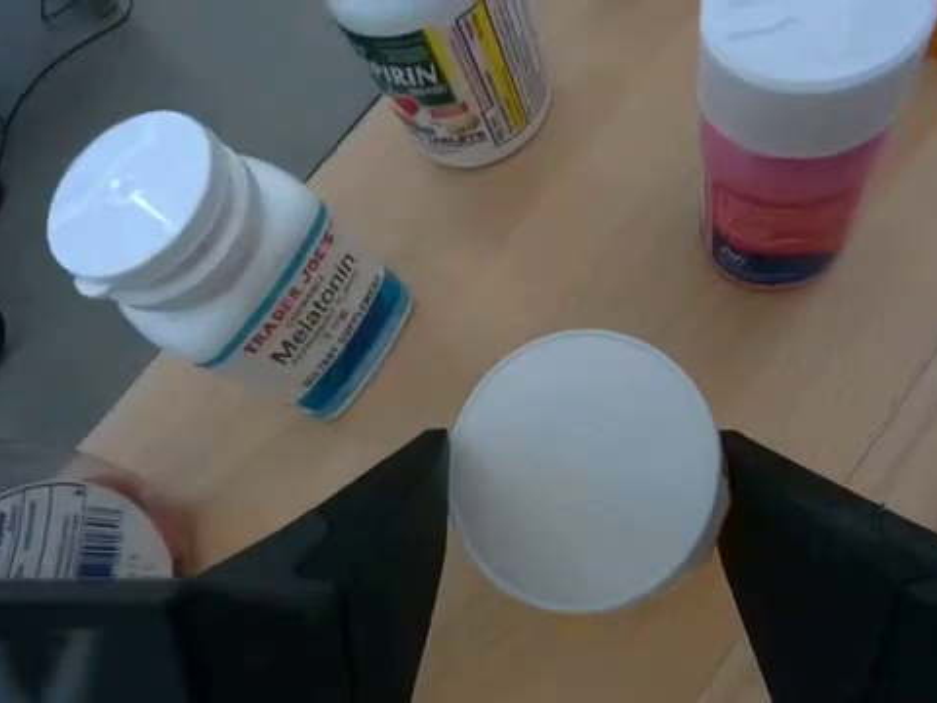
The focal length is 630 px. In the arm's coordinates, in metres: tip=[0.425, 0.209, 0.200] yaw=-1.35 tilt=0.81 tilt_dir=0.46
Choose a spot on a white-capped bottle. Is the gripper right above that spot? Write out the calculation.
White-capped bottle: at (582, 469)
Where the gripper would land: (587, 467)
Error right in the image ≈ 0.001 m
Error up in the image ≈ -0.003 m
Image right, in the arm's axes = (cos(yaw), sin(yaw)) = (cos(-1.35), sin(-1.35)) = (0.219, -0.976)
Image up, in the arm's axes = (-sin(yaw), cos(yaw)) = (0.976, 0.219)
Move = error right * image right + error up * image up = 0.001 * (0.219, -0.976) + (-0.003) * (0.976, 0.219) = (-0.003, -0.002) m
Goal = tip + move = (0.425, 0.209) + (-0.003, -0.002) = (0.422, 0.207) m
Distance to move = sqrt((-0.003)^2 + (-0.002)^2) = 0.004 m
Lined up (within 0.02 m)? 0.004 < 0.02, so yes
